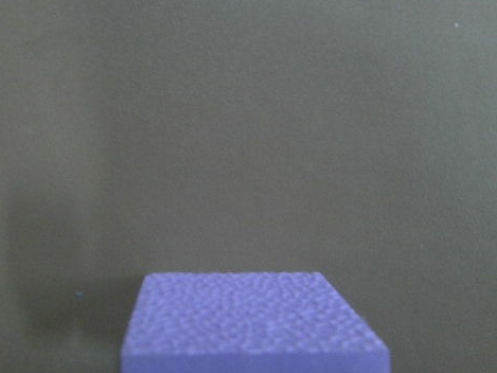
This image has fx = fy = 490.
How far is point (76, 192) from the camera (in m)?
0.168
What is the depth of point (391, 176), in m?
0.173
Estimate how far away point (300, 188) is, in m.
0.172
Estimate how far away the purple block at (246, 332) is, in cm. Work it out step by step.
Real size: about 6.0 cm
Edges: (127, 332), (372, 332)
Size in pixels = 372 - 127 = 245 px
Depth = focal length * real size / size in pixels = 490 * 6.0 / 245 = 12.0 cm
